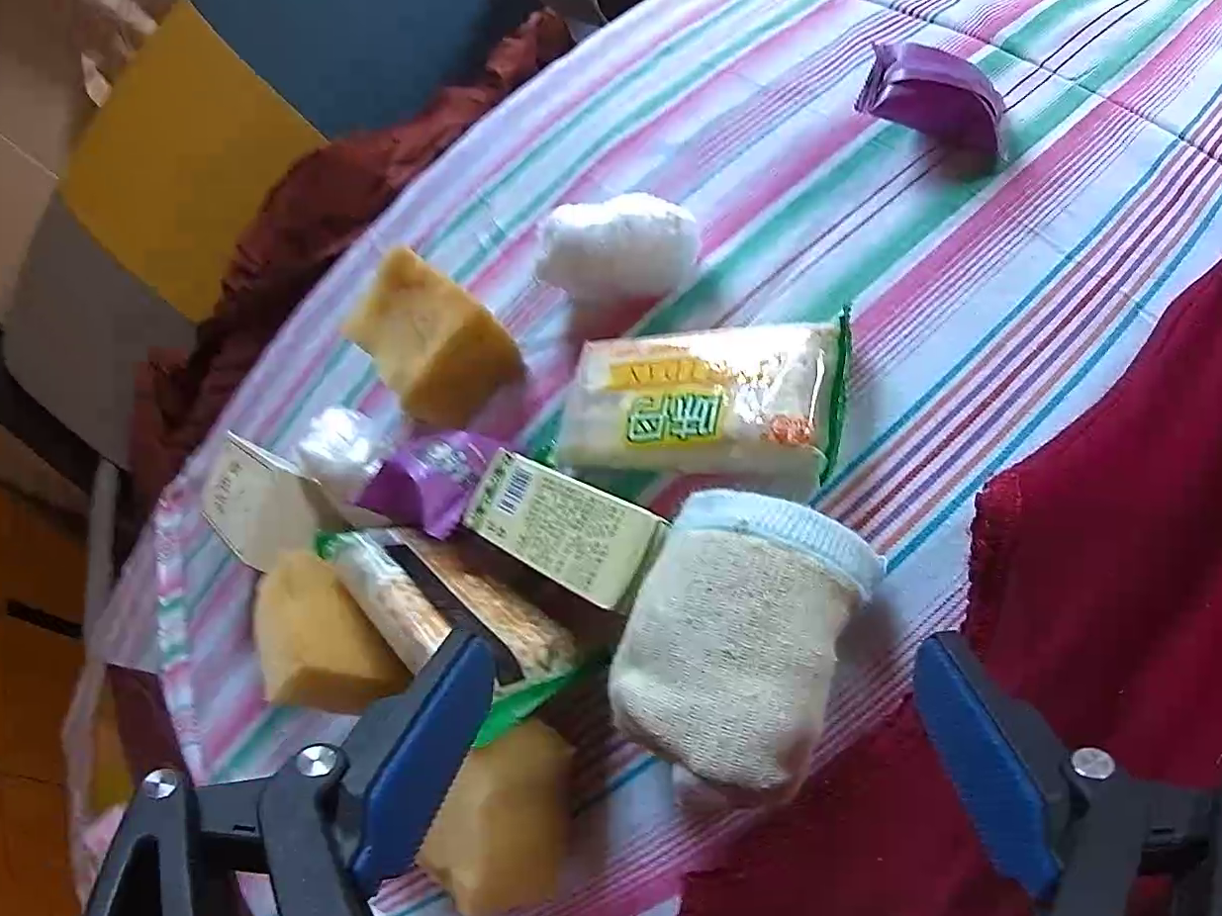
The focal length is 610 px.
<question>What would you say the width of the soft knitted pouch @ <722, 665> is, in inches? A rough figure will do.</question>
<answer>2 in.</answer>
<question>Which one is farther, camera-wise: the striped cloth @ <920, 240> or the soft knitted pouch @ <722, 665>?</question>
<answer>The striped cloth.</answer>
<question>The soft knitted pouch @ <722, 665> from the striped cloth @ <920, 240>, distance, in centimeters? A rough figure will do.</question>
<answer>16 cm.</answer>
